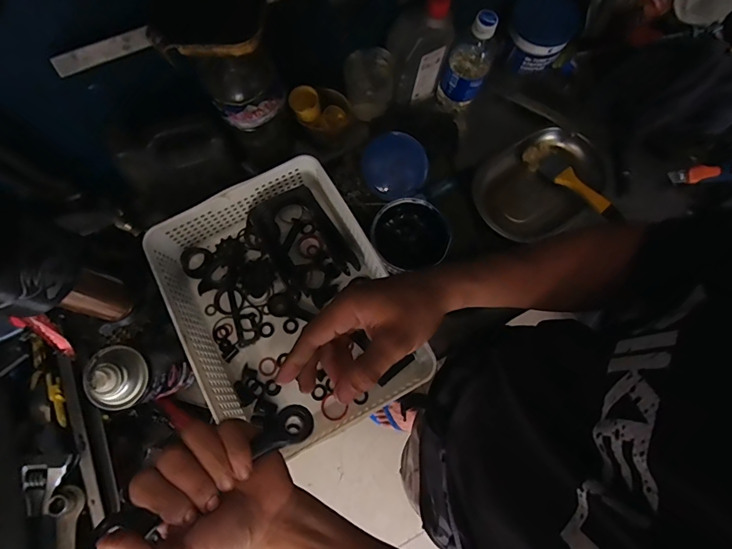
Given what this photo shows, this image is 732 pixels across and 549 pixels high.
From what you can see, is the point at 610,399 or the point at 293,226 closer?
the point at 610,399

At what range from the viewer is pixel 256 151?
537 millimetres

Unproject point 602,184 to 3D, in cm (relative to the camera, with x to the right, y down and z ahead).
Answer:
(38.3, -14.6, 67.3)

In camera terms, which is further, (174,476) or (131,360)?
(131,360)

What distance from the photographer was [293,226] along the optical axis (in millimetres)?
602

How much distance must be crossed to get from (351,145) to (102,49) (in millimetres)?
358

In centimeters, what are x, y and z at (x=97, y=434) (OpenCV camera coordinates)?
(-32.4, 19.4, 50.3)

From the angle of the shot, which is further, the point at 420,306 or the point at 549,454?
the point at 420,306

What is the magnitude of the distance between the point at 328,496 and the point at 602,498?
1278 mm

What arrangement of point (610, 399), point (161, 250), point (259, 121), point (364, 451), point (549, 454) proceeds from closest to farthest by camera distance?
point (610, 399)
point (549, 454)
point (259, 121)
point (161, 250)
point (364, 451)

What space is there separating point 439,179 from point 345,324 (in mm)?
379

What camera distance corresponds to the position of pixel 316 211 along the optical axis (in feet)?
1.891

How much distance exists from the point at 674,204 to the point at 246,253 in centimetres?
67.1

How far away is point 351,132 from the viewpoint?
68.0cm

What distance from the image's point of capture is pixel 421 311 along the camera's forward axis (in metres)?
0.341

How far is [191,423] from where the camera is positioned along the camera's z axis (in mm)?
301

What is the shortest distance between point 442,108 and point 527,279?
40.0 centimetres

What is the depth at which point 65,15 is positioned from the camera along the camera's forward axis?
1.124 feet

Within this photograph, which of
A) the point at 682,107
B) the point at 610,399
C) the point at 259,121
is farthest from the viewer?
the point at 682,107

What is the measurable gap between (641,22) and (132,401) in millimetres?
892

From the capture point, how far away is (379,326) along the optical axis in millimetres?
332

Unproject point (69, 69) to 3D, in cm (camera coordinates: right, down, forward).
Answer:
(-27.6, -19.1, 38.8)

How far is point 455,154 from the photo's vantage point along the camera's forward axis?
26.11 inches
